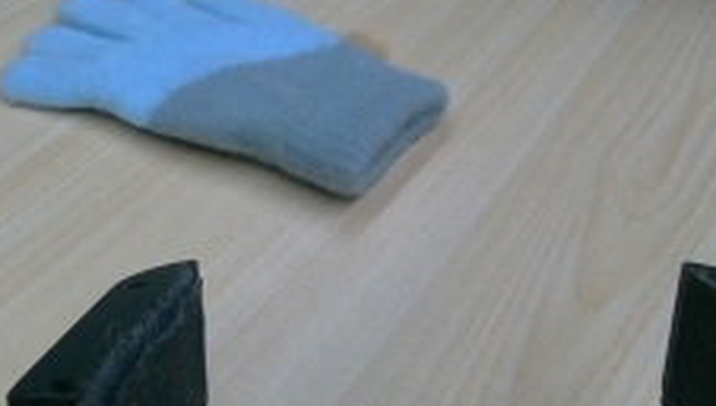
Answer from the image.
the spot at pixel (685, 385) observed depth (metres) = 0.092
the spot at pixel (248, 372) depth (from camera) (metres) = 0.154
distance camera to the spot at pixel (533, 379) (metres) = 0.156
